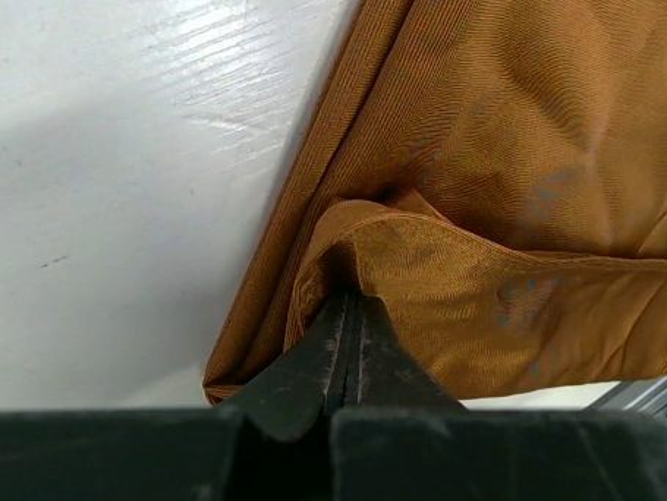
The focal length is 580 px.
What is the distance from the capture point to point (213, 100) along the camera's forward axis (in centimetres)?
10.7

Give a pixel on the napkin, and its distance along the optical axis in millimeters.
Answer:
(566,114), 148 millimeters

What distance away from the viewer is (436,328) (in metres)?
0.176

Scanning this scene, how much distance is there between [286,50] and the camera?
10.9 centimetres

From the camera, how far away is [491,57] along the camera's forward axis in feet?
0.418

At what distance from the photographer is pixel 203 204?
11.8 cm

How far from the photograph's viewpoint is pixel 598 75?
0.483ft

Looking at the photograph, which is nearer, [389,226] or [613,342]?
[389,226]

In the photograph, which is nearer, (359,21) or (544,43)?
(359,21)

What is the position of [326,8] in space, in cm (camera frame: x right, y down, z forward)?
(-0.1, -4.6, 10.7)

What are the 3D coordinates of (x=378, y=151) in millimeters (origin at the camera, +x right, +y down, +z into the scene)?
(10, -22, 127)

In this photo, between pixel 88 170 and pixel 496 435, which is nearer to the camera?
pixel 496 435

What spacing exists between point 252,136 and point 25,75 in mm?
40

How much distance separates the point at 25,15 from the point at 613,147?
0.516 feet

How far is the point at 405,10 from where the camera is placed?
11.3cm

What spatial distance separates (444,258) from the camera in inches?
6.11

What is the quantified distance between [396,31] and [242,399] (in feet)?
0.252

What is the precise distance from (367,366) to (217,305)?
53 millimetres
